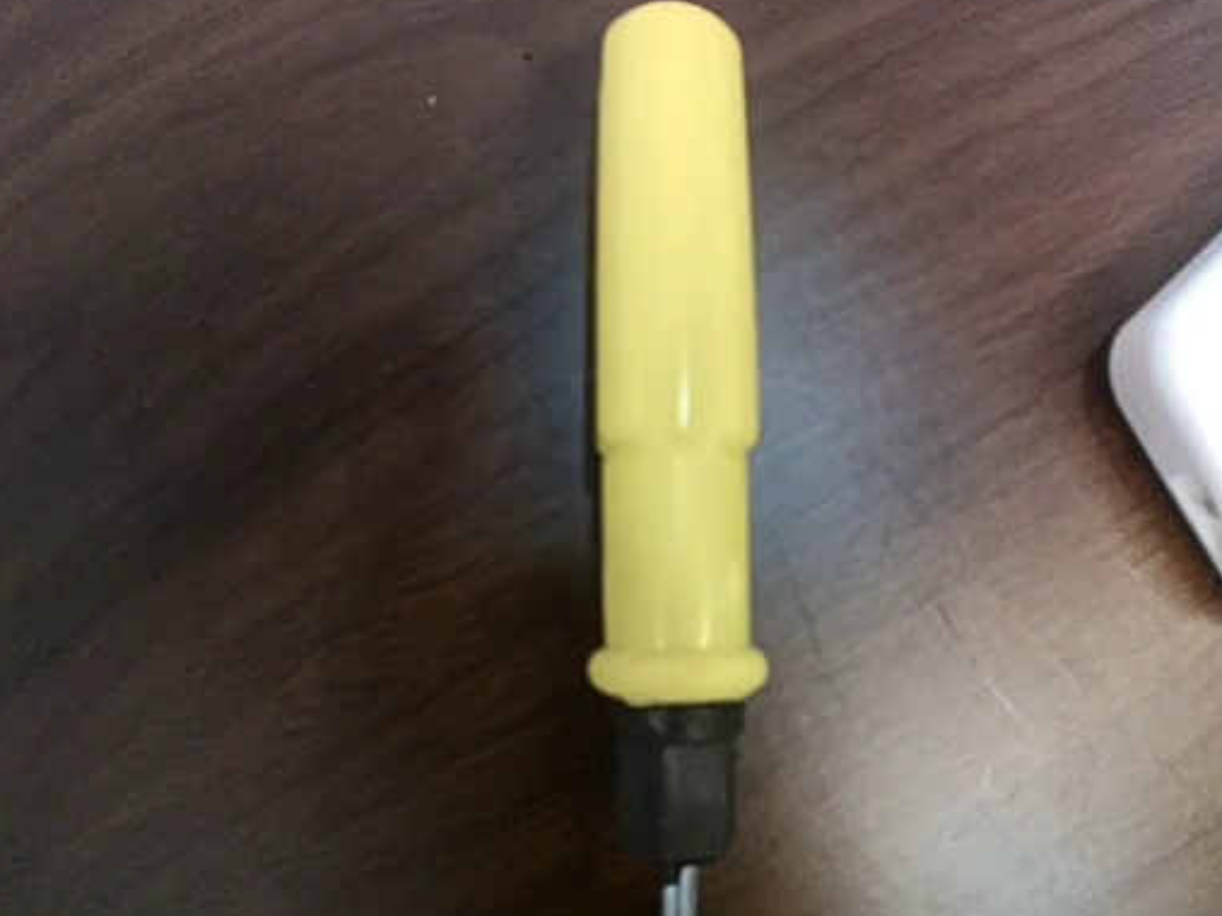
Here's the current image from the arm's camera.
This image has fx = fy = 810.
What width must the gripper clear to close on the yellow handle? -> Around 0.016m, I'd say.
